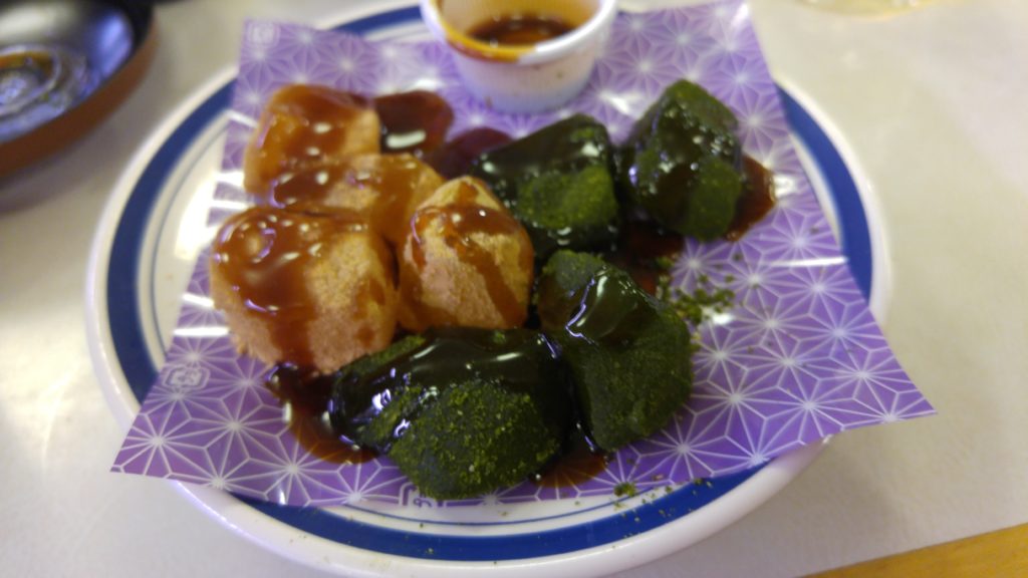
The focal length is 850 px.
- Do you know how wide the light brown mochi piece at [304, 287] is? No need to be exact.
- Something like 3 cm.
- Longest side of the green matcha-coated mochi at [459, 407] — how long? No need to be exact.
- I'd say 4 cm.
